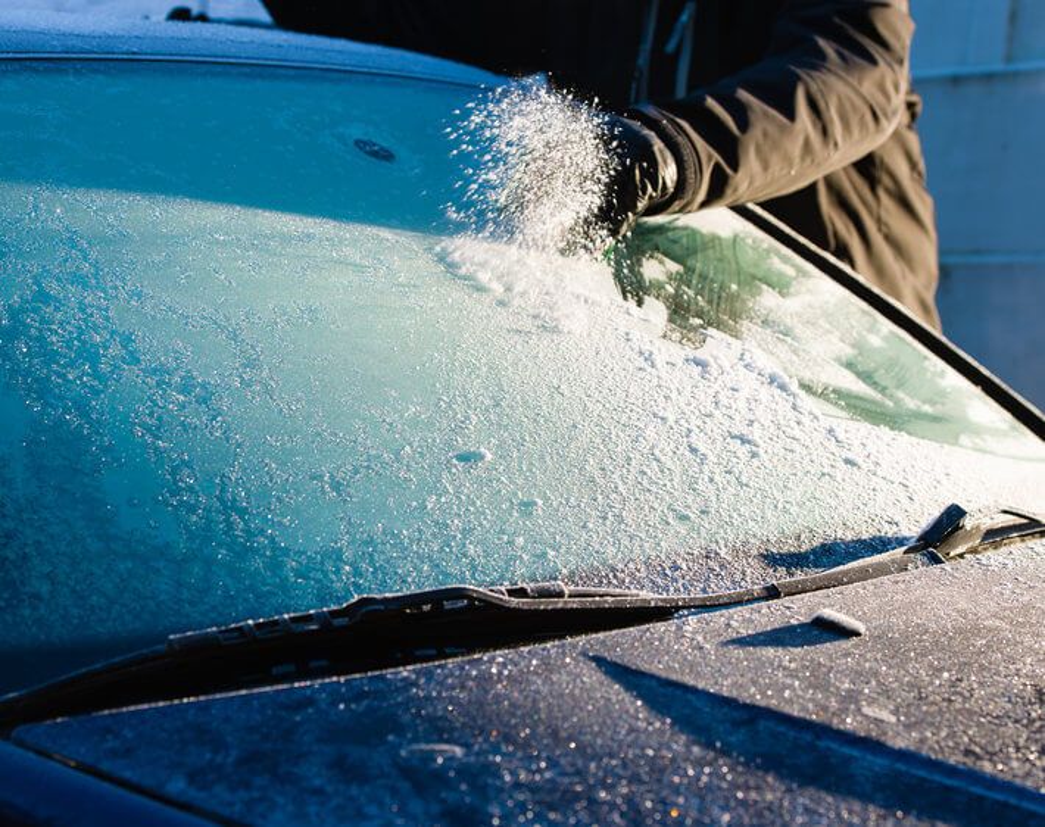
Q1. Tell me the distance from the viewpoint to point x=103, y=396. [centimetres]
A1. 141.4 centimetres

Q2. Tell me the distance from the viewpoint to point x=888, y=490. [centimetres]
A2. 162.9 centimetres

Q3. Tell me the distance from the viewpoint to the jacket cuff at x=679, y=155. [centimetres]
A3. 192.2 centimetres

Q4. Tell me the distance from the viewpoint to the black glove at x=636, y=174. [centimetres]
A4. 185.5 centimetres

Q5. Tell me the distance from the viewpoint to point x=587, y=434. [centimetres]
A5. 152.3 centimetres

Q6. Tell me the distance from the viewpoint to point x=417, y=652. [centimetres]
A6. 133.8 centimetres

